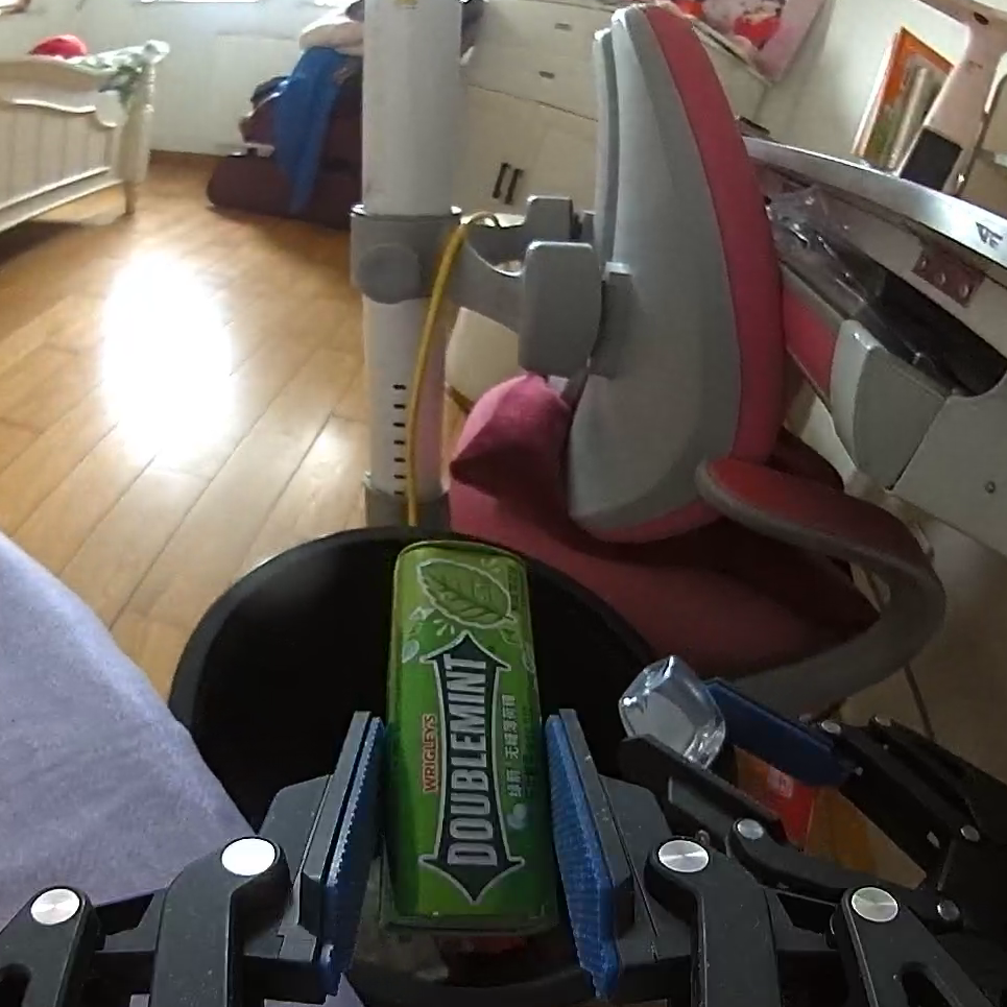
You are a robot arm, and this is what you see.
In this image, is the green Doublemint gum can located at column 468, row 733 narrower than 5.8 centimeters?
yes

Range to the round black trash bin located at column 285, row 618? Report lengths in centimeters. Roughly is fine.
34 centimeters

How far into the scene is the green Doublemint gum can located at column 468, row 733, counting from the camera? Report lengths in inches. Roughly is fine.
4 inches

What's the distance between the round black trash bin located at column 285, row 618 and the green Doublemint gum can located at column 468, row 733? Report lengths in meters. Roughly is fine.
0.25 meters

